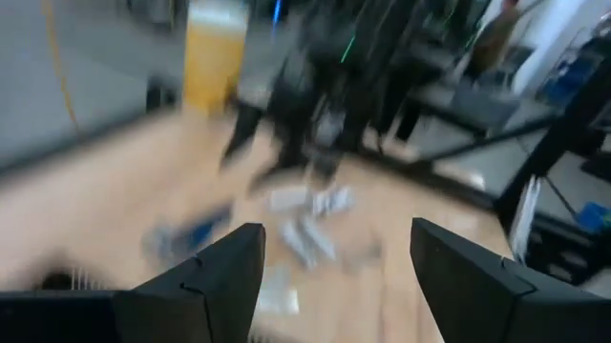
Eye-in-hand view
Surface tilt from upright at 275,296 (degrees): 88
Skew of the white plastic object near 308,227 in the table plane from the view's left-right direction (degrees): 56
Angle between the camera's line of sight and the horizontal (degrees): 33
